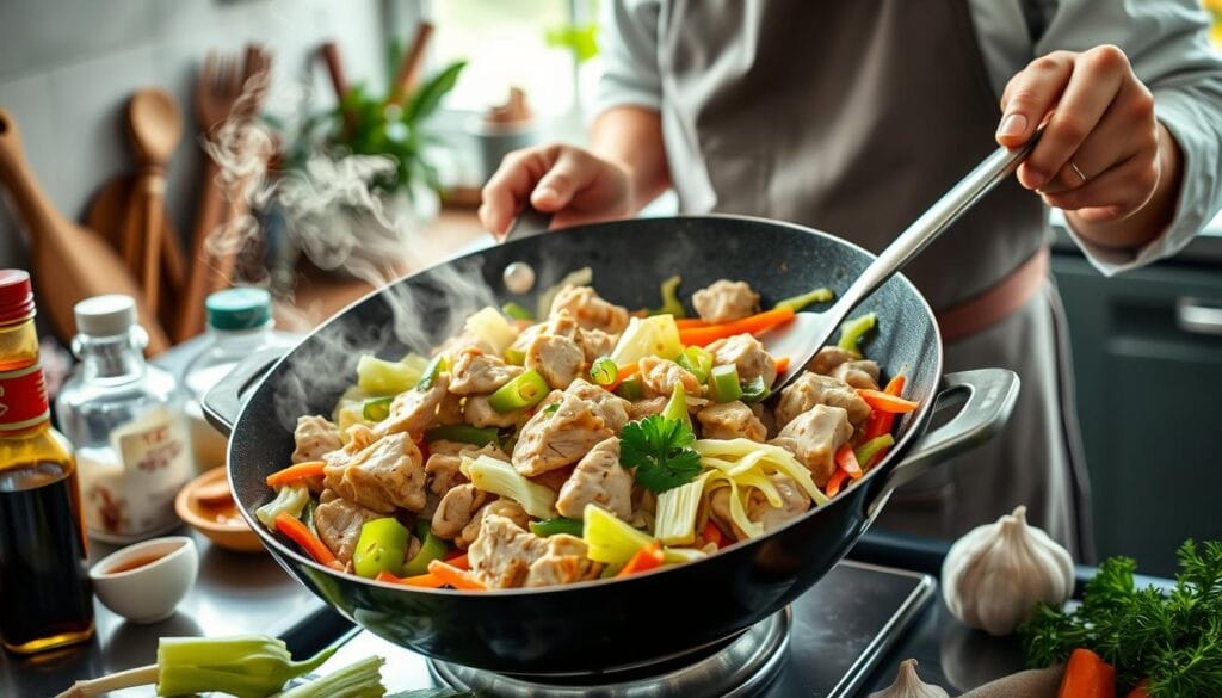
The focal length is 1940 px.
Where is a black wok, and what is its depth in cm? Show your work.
Location: (646, 595)
Edges: (254, 529), (1012, 376)
Apparent size = √((1012 − 254)² + (529 − 376)²) = 773 px
True size ≈ 34.5 cm
Depth = focal length × true size / apparent size = 1940 × 34.5 / 773 = 86.6 cm
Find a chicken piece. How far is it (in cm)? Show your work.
Location: (525, 556)
Edges: (468, 549), (597, 566)
Apparent size = √((597 − 468)² + (566 − 549)²) = 130 px
True size ≈ 5.8 cm
Depth = focal length × true size / apparent size = 1940 × 5.8 / 130 = 86.6 cm
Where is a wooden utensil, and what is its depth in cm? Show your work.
Location: (150, 180)
Edges: (150, 309), (155, 90)
Apparent size = √((155 − 150)² + (309 − 90)²) = 219 px
True size ≈ 19.2 cm
Depth = focal length × true size / apparent size = 1940 × 19.2 / 219 = 170.1 cm
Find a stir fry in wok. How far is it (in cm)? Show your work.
Location: (579, 444)
Edges: (257, 512), (902, 390)
Apparent size = √((902 − 257)² + (512 − 390)²) = 656 px
True size ≈ 32.2 cm
Depth = focal length × true size / apparent size = 1940 × 32.2 / 656 = 95.2 cm
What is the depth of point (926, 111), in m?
1.208
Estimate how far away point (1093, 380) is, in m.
1.700
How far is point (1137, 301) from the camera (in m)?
1.654
